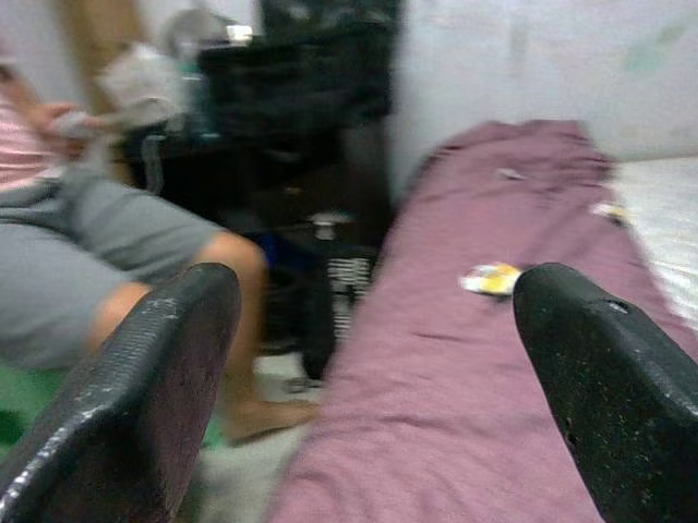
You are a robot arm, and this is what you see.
What's the straight distance from the surface at [370, 350] over to the surface at [606, 189]? No need to be exact. Spell it out.
=> sixty-nine centimetres
What is the depth value of the surface at [248, 487]? No need to be exact. Spell it out.
=> ninety centimetres
is the surface at [548, 228] nearer to camera compared to the surface at [347, 475]
Answer yes or no.
=> no
Can you tell if the surface at [196, 365] is closer to the camera than the surface at [486, 343]? Answer yes or no.
=> yes
